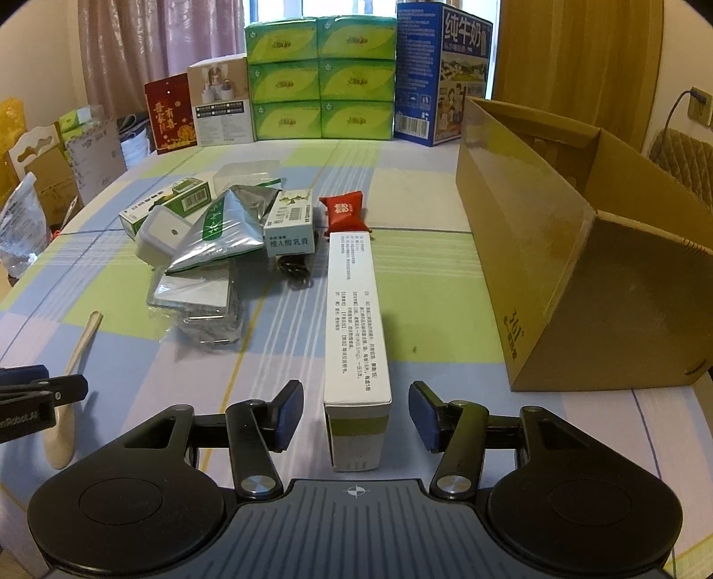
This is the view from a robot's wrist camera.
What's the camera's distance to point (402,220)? 35.6 centimetres
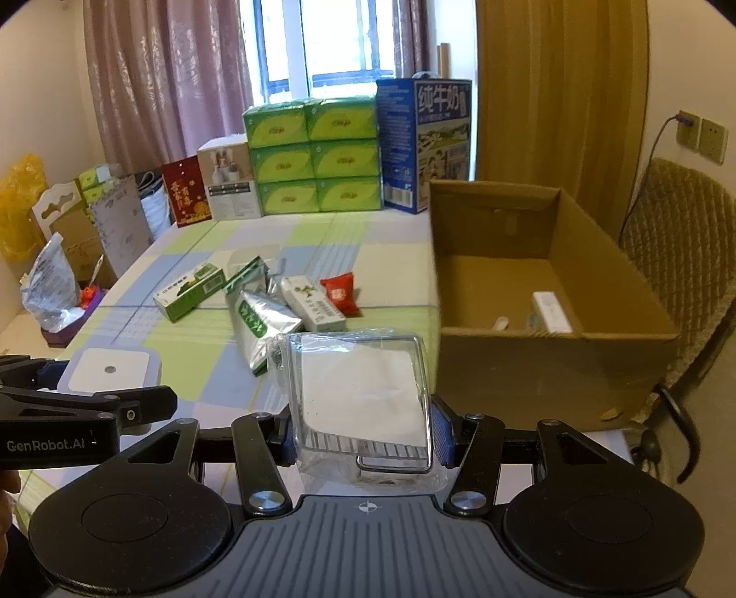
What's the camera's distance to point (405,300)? 46.8 centimetres
